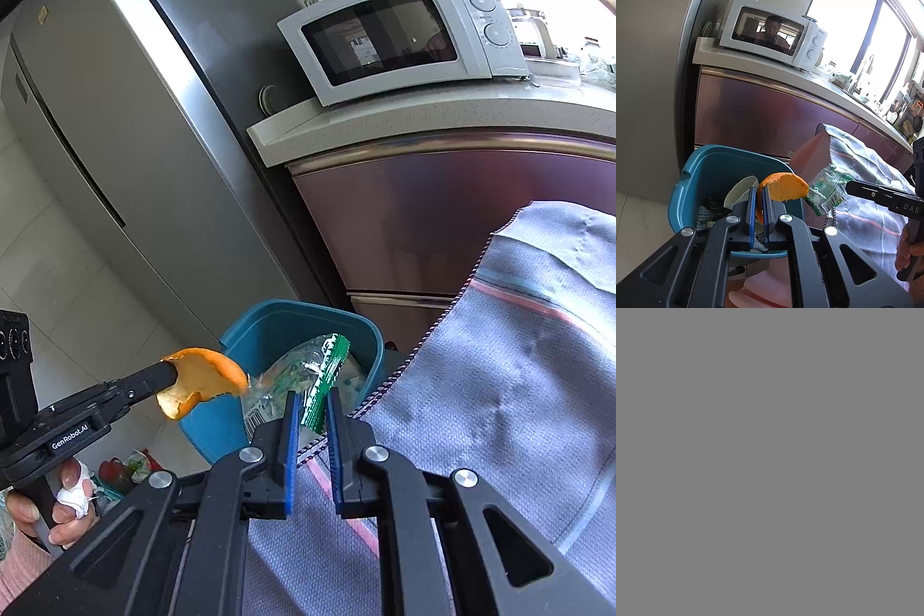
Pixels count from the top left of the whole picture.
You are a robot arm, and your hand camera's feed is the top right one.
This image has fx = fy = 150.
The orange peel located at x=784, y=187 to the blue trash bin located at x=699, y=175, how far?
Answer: approx. 178 mm
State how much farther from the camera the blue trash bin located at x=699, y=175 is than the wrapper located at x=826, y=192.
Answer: approx. 79 mm
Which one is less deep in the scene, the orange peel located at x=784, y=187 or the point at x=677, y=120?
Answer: the orange peel located at x=784, y=187
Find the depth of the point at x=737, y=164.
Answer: approx. 288 mm
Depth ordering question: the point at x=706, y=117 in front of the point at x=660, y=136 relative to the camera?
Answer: nope
